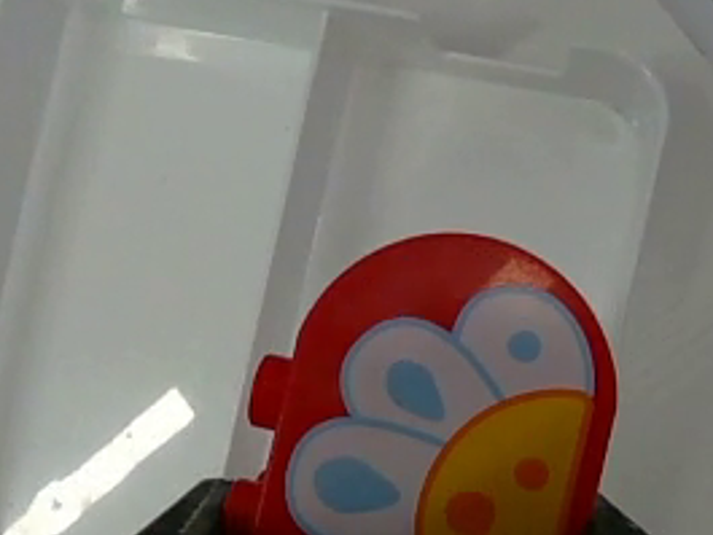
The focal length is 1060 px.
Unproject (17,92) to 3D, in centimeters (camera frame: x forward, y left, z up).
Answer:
(28.8, 9.0, 4.6)

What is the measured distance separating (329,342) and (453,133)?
0.153 meters

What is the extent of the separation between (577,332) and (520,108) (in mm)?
154

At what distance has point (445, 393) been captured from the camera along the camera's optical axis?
0.122 metres

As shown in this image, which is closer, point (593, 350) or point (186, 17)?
point (593, 350)

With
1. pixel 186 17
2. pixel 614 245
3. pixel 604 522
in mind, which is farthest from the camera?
pixel 186 17

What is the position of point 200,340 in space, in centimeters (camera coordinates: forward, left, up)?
(27.3, 4.0, -1.9)

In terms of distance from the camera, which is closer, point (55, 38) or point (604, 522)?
point (604, 522)

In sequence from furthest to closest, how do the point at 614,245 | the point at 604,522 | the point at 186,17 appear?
the point at 186,17 > the point at 614,245 > the point at 604,522

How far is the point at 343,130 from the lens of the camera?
0.899 feet

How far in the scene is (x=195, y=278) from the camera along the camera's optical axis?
0.276 m

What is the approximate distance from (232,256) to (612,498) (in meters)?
0.113

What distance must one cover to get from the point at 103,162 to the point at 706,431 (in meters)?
0.168

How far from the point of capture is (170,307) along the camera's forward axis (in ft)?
0.905

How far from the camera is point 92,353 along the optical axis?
0.278 m

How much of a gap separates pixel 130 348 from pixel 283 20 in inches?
3.60

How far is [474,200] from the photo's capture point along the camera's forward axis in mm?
266

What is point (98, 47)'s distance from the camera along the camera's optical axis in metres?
0.289

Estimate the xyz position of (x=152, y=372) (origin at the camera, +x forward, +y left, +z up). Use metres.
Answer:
(0.274, 0.052, -0.027)

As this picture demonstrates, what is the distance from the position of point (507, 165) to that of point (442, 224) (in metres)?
0.022

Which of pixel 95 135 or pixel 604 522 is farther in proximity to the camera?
pixel 95 135

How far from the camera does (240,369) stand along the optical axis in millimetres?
270

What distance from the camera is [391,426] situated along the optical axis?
122 millimetres
